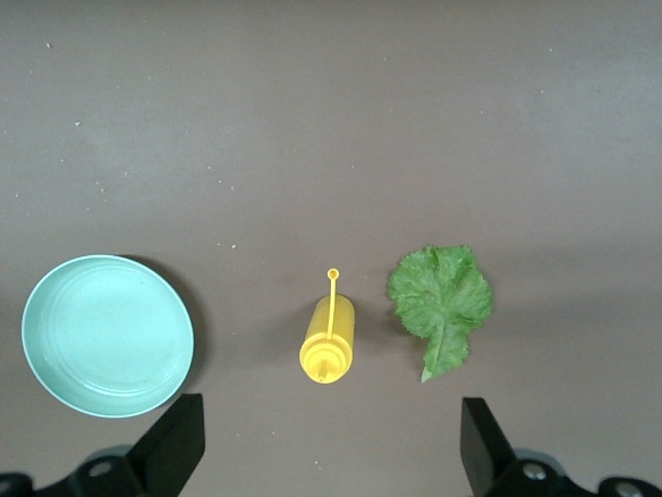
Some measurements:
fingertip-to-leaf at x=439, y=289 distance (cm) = 37.1
